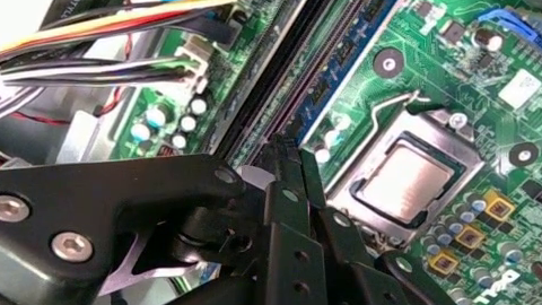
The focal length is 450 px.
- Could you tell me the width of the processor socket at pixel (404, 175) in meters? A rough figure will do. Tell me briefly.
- Maybe 0.06 metres.
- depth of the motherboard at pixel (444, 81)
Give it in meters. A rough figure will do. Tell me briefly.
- 0.18 metres from the camera.
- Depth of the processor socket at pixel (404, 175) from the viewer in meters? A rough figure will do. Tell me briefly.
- Estimated at 0.20 metres.
